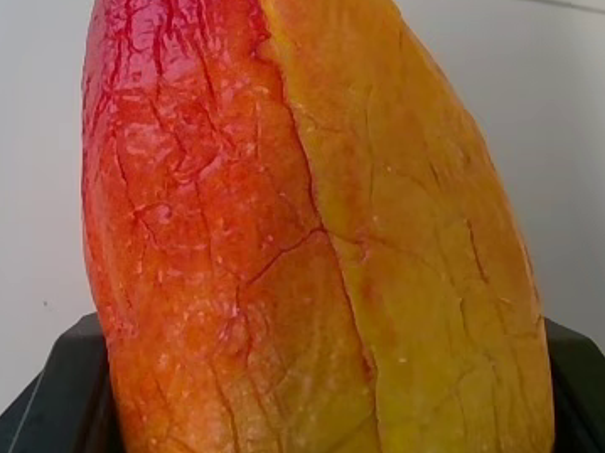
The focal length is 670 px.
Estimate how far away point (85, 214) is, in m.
0.074
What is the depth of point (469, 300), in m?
0.063
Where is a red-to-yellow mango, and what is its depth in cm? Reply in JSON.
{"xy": [315, 290], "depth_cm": 5.9}
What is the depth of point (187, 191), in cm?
6.3
